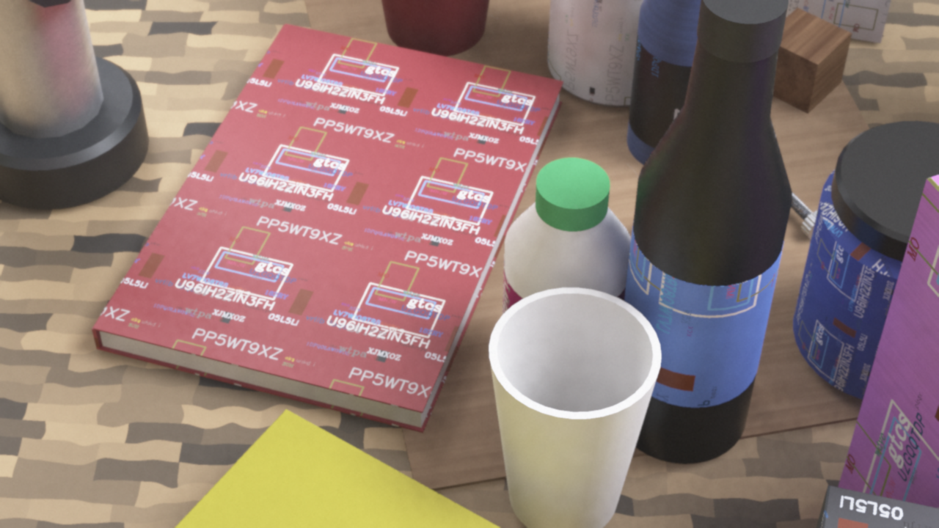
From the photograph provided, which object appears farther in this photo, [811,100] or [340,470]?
[811,100]

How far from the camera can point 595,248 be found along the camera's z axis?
2.189 feet

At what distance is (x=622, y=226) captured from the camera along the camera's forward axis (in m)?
0.687

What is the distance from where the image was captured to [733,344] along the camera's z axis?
660 millimetres

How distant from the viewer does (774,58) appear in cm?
57.7

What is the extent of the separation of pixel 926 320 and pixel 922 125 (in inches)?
5.64

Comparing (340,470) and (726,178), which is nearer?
(726,178)

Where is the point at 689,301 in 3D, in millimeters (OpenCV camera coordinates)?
(86, 15, 640)

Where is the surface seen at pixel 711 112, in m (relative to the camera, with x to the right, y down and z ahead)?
(0.087, -0.055, 0.589)

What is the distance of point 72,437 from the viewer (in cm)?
72.6

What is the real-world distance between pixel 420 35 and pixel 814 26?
0.212m

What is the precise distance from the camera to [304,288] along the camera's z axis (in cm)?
76.5

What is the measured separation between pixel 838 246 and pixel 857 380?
7.2cm

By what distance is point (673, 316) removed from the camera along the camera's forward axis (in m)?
0.649

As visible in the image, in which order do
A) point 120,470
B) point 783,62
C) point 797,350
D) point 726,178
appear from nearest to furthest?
point 726,178 → point 120,470 → point 797,350 → point 783,62

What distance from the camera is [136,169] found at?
0.836 m

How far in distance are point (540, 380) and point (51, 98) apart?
0.942 feet

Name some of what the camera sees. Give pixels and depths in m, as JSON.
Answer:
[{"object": "block", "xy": [809, 60], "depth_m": 0.851}, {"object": "bottle", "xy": [711, 235], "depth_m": 0.613}]
